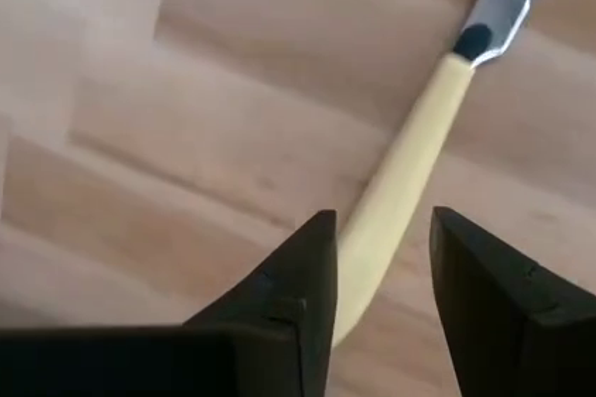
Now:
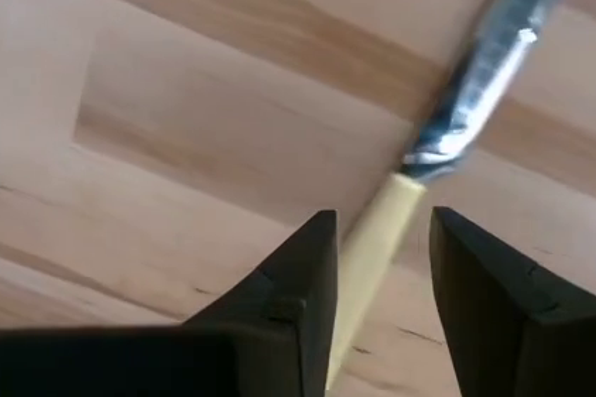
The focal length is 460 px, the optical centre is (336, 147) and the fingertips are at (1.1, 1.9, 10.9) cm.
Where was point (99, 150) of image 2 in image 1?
[179, 49]
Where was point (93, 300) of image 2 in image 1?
[174, 194]
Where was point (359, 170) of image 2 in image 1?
[413, 55]
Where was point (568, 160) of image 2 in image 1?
out of view
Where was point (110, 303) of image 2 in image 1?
[187, 196]
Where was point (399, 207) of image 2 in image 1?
[450, 90]
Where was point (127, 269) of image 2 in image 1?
[201, 163]
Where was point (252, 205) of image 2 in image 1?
[315, 95]
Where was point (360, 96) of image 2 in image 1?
out of view
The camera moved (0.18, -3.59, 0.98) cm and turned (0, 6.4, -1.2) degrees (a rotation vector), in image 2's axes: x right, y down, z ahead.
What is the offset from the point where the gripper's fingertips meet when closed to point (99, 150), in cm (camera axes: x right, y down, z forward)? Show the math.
In image 1: (179, 49)
Lens distortion: small
Without the rotation = (179, 49) rotated by (0, -6.4, 1.2) degrees = (121, 41)
Disparity in y = 41 − 150 = -109 px
Pixels from centre = 41 − 147 = -106 px
Depth = (focal length × move down − pixels from centre × move ahead) ÷ disparity = (460 × (-3.59) − (-106) × 0.98) ÷ (-109) = (-1651.4 − (-103.88)) ÷ (-109) = -1547.52 ÷ (-109) = 14.2 cm
Right of the camera = (x − centre x) × depth ÷ focal length = (99 − 336) × 14.2 ÷ 460 = -7.3 cm
Down from the camera = (y − centre y) × depth ÷ focal length = (150 − 147) × 14.2 ÷ 460 = 0.1 cm
From the fingertips = (right, down, depth) − fingertips = (-7.3, 0.1, 14.2) − (1.1, 1.9, 10.9) = (-8.4, -1.8, 3.3) cm
Between the fingers? no
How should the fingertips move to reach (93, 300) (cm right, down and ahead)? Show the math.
In image 1: (174, 194)
Lens distortion: small
Without the rotation = (174, 194) rotated by (0, -6.4, 1.2) degrees = (113, 192)
Disparity in y = 192 − 300 = -108 px
Pixels from centre = 192 − 147 = 45 px
Depth = (focal length × move down − pixels from centre × move ahead) ÷ disparity = (460 × (-3.59) − 45 × 0.98) ÷ (-108) = (-1651.4 − 44.1) ÷ (-108) = -1695.5 ÷ (-108) = 15.7 cm
Right of the camera = (x − centre x) × depth ÷ focal length = (93 − 336) × 15.7 ÷ 460 = -8.3 cm
Down from the camera = (y − centre y) × depth ÷ focal length = (300 − 147) × 15.7 ÷ 460 = 5.2 cm
From the fingertips = (right, down, depth) − fingertips = (-8.3, 5.2, 15.7) − (1.1, 1.9, 10.9) = (-9.4, 3.3, 4.8) cm
Between the fingers? no
